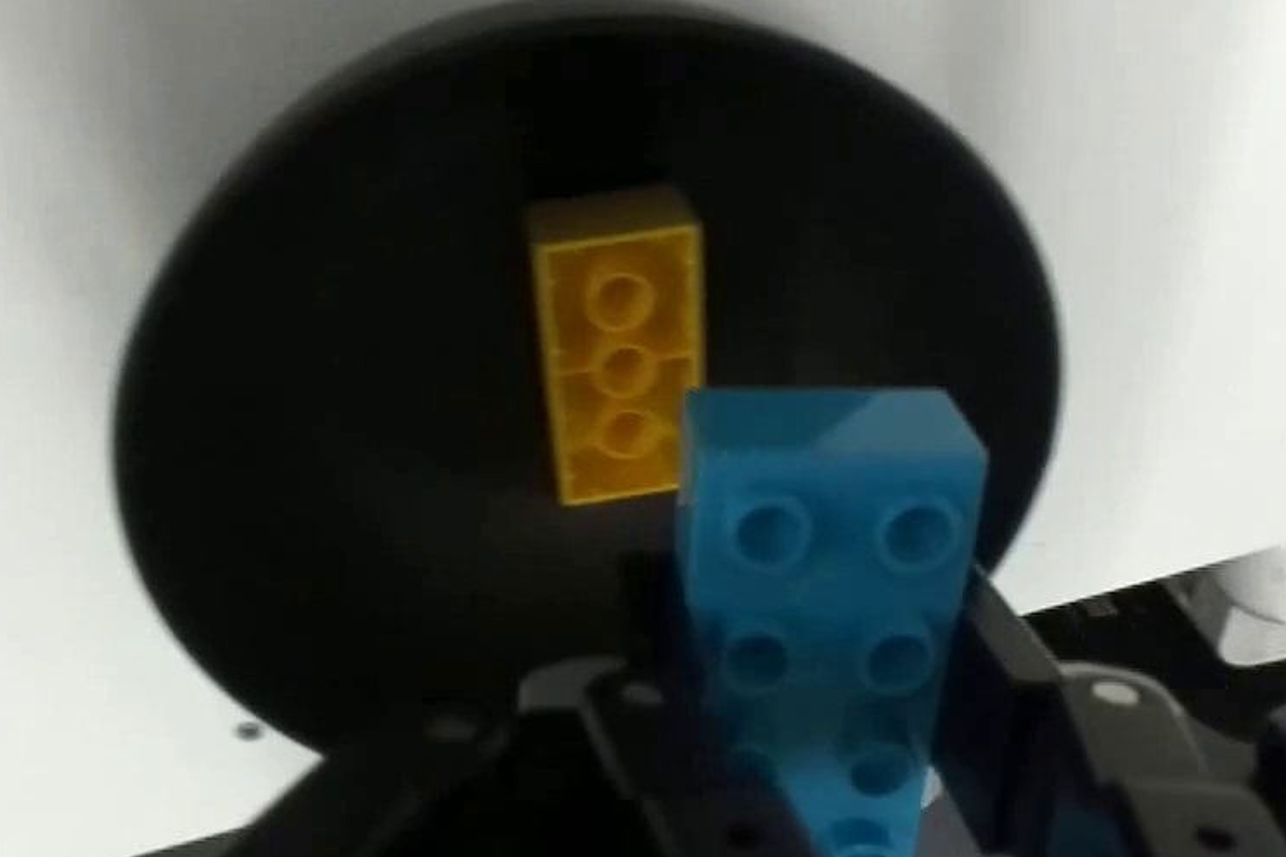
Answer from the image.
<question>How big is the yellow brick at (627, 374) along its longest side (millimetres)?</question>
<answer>I make the yellow brick at (627, 374) about 62 millimetres.</answer>
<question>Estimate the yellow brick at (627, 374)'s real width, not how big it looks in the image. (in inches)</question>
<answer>Something like 1.2 inches.</answer>
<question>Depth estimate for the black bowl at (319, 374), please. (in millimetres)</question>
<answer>The camera is 262 millimetres from the black bowl at (319, 374).</answer>
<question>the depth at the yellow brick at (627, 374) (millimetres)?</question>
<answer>It's about 247 millimetres away.</answer>
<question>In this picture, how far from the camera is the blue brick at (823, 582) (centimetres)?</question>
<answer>Roughly 14.5 centimetres from the viewpoint.</answer>
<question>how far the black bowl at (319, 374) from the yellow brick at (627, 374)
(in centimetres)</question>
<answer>About 6.5 centimetres apart.</answer>
